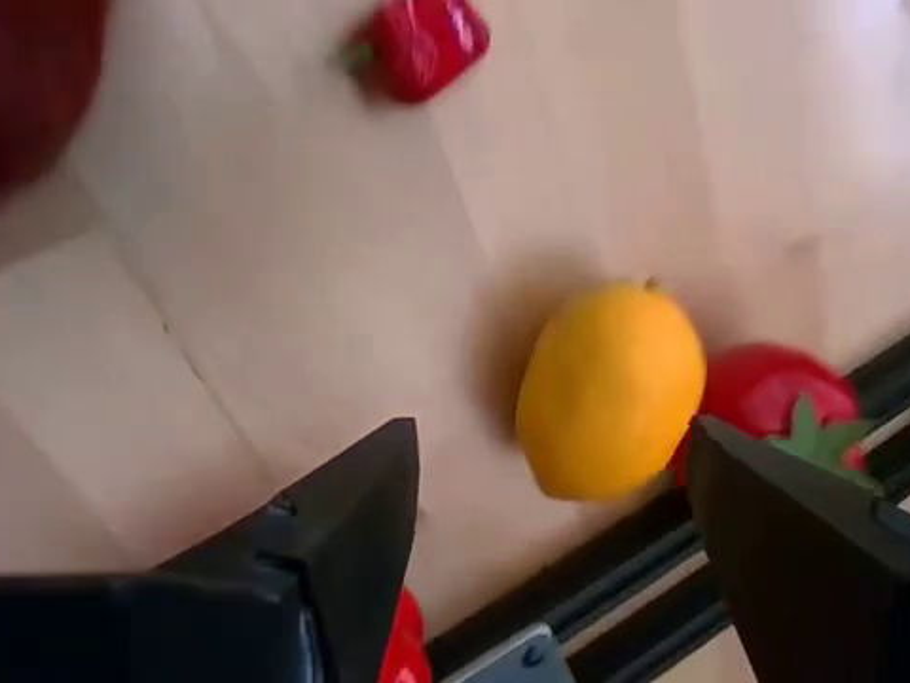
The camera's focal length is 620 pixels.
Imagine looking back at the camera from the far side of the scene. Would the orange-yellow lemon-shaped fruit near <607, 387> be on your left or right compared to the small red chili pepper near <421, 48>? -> Left.
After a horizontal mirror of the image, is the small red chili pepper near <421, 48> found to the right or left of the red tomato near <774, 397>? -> Right.
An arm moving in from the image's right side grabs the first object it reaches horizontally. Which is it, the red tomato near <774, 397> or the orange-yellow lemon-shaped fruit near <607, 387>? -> The red tomato.
